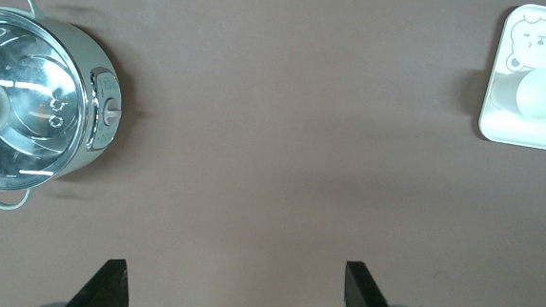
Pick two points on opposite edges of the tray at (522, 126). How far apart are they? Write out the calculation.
True span ≈ 22.4 cm
Opposite edges: (519, 6), (519, 145)
Span in pixels = 145 - 6 = 139 px
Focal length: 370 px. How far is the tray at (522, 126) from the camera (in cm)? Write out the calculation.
Distance = focal length * true span / span in pixels = 370 * 22.4 / 139 = 59.6 cm
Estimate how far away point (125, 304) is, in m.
0.156
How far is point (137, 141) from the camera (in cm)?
63.0
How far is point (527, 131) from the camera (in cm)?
60.9
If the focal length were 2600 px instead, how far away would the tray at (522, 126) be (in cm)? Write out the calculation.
Distance = focal length * true span / span in pixels = 2600 * 22.4 / 139 = 419.0 cm
